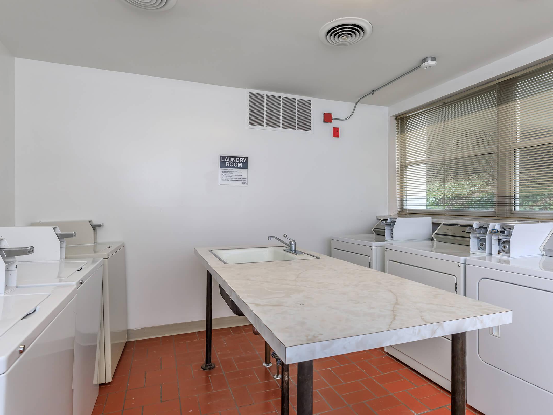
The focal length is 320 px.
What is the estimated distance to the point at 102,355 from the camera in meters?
2.29

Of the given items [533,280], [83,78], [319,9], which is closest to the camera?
[533,280]

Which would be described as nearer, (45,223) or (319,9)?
(319,9)

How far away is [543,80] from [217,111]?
2.88m

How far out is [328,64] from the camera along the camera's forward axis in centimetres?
286

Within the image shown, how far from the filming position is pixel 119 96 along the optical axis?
10.2ft

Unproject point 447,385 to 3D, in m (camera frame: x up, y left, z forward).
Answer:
(-1.21, -1.17, 2.17)

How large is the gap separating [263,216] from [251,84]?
141 centimetres

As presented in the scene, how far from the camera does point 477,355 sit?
2.01 metres

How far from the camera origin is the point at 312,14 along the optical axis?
6.99ft

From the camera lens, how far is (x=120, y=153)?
3.10 meters

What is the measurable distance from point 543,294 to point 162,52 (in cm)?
311

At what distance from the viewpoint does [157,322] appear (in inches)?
125

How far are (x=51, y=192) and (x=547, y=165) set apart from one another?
13.7 ft

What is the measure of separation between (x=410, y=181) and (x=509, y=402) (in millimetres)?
2563

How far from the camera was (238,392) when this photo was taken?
7.26ft

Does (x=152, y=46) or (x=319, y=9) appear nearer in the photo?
(x=319, y=9)

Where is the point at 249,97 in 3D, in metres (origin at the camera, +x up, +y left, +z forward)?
(1.19, 0.30, 3.48)

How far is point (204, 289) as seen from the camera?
333cm

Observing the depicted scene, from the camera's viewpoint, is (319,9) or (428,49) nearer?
(319,9)

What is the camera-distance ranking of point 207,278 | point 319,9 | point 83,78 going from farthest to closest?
point 83,78, point 207,278, point 319,9

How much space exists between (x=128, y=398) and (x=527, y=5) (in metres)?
3.63

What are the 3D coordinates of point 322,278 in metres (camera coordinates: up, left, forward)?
(-0.35, -0.23, 1.58)
